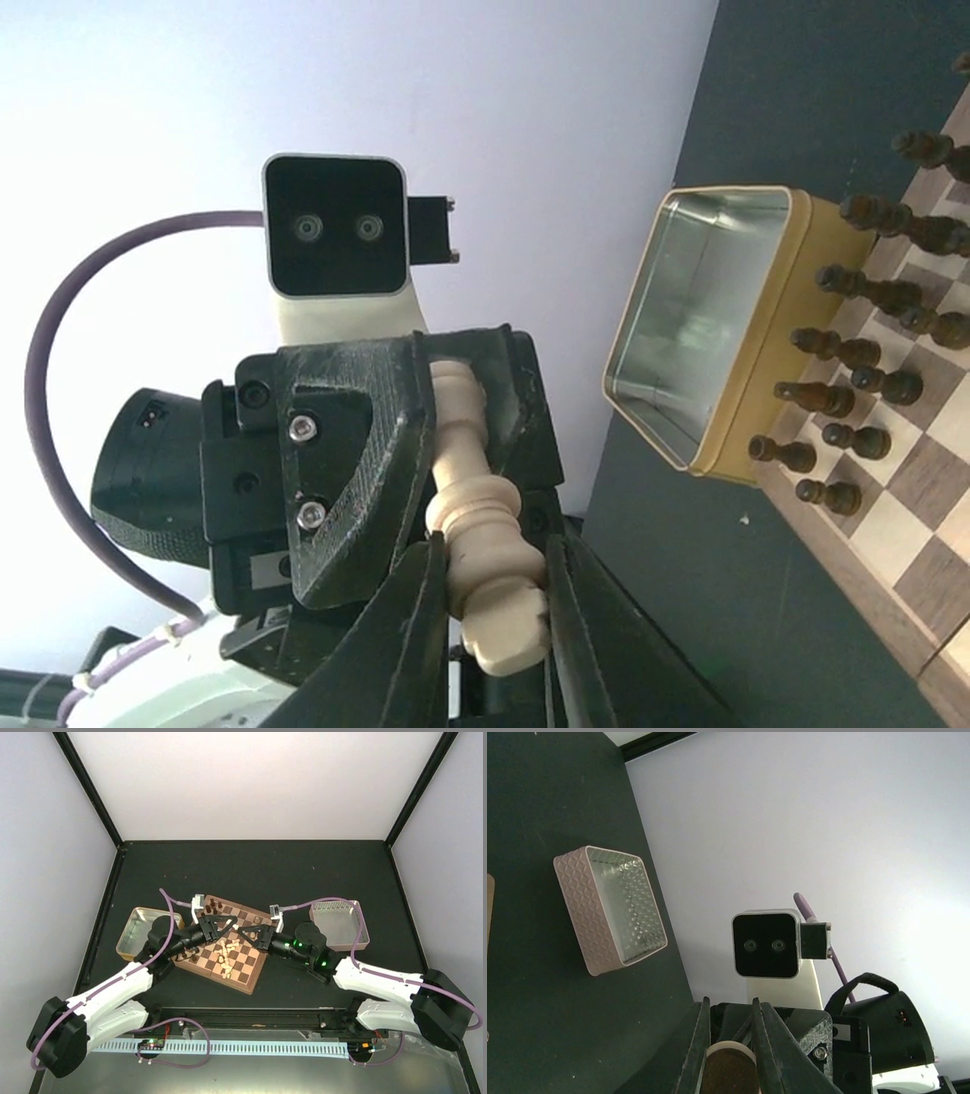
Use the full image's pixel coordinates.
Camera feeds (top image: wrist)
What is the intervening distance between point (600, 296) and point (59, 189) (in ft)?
1.934

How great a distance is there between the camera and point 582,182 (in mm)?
674

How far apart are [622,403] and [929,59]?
0.988 feet

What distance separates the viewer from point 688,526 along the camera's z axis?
453mm

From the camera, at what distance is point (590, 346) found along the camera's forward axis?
2.280ft

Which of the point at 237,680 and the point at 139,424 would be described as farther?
the point at 237,680

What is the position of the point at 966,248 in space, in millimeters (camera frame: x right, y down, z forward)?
(191, -46, 230)

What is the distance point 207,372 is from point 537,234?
0.400 m

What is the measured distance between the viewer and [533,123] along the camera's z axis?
0.661 m

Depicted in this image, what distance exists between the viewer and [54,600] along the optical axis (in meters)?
0.704

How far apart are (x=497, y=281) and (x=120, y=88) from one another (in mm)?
437

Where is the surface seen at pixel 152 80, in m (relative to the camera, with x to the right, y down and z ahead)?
(-0.335, -0.292, 0.602)

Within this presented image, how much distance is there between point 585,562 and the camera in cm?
8.0

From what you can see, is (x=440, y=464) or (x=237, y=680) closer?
(x=440, y=464)

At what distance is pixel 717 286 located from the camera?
494mm

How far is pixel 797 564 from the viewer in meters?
0.338

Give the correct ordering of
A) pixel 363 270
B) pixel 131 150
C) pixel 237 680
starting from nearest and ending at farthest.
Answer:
1. pixel 363 270
2. pixel 237 680
3. pixel 131 150
